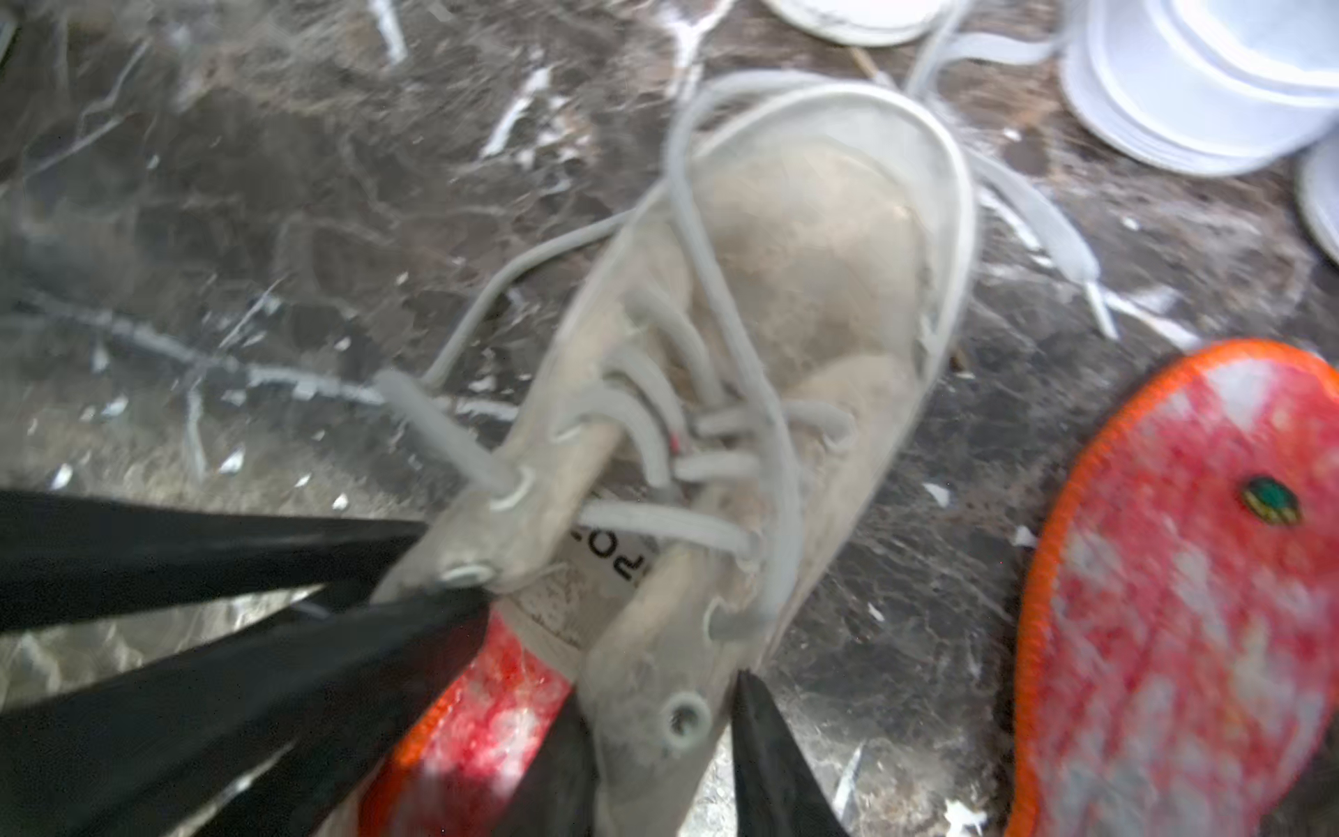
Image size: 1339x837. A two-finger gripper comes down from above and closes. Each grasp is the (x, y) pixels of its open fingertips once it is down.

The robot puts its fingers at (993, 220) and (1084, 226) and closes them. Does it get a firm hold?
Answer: No

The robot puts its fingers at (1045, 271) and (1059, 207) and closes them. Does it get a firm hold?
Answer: No

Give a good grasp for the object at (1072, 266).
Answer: [[1006, 250], [1075, 200]]

